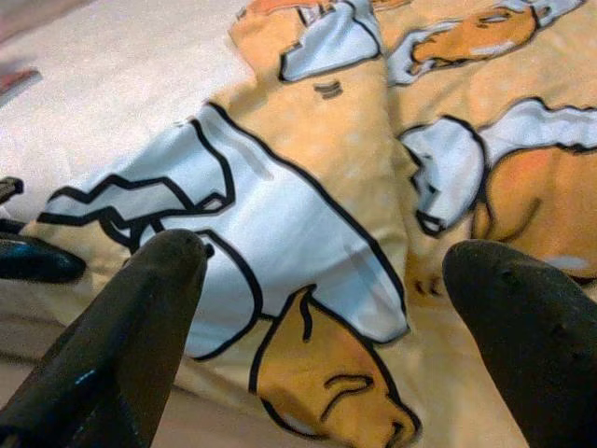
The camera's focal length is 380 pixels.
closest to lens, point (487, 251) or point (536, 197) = point (487, 251)
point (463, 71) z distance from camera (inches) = 13.6
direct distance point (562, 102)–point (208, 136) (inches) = 11.0
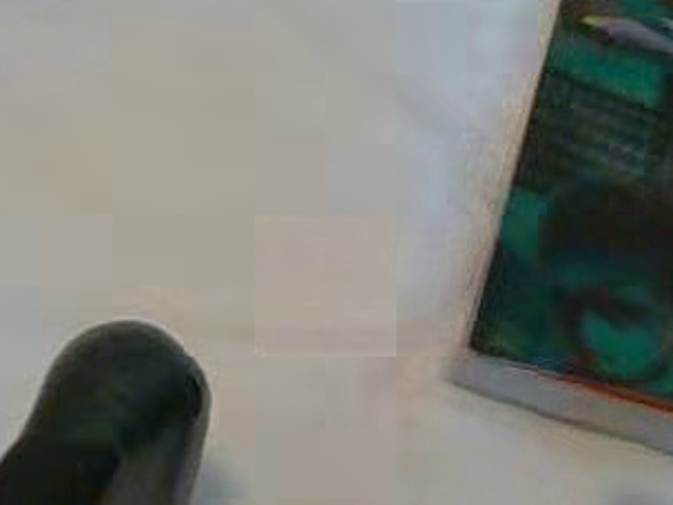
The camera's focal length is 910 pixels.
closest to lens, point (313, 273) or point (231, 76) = point (313, 273)
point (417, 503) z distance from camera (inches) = 5.5
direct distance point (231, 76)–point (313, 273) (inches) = 2.0
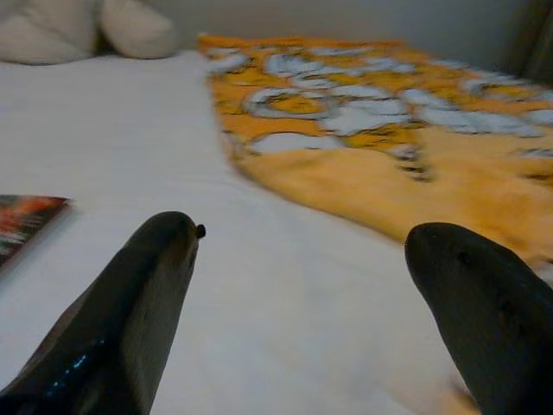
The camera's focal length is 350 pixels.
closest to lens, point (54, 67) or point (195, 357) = point (195, 357)
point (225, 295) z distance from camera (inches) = 11.4
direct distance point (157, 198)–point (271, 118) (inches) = 10.4
